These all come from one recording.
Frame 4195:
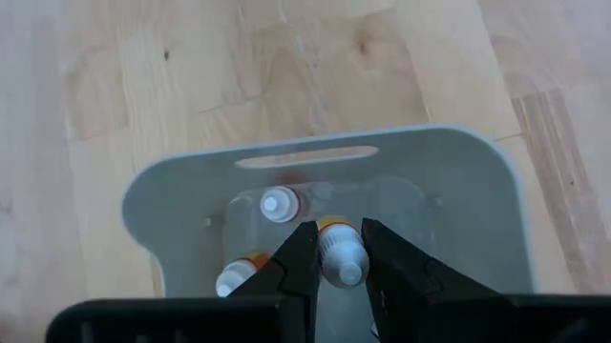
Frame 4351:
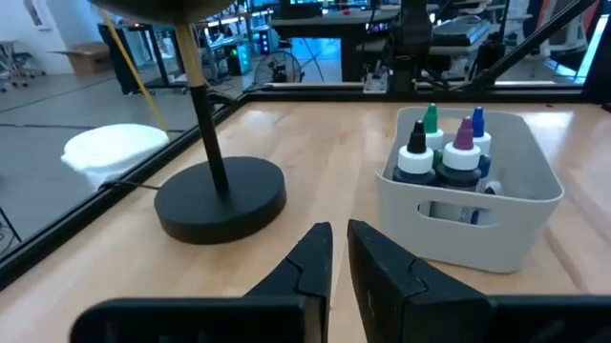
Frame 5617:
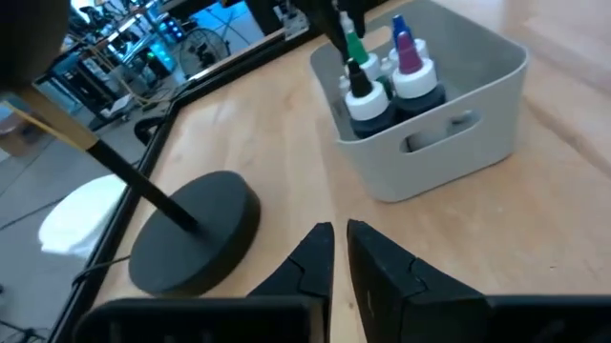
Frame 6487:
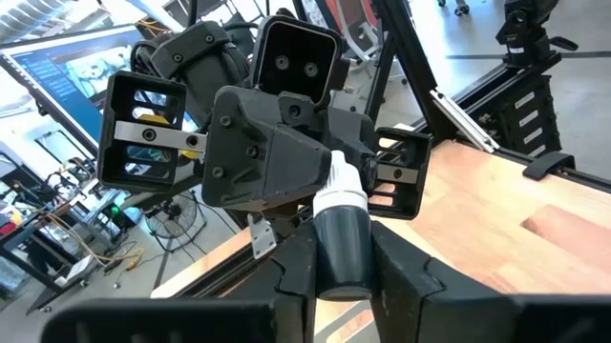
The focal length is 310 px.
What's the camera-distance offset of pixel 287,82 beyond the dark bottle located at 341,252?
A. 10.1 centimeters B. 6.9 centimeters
A
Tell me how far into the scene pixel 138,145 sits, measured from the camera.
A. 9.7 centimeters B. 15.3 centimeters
B
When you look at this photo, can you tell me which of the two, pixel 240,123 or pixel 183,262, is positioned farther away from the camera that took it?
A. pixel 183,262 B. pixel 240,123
A
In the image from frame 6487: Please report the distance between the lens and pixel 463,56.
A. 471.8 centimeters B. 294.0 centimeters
B
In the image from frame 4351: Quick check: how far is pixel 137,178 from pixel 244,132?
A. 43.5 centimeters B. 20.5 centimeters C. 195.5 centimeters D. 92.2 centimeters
B
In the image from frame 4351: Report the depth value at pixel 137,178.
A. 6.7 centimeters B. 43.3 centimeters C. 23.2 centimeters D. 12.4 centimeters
B
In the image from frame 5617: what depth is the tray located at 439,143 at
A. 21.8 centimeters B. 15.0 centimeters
A
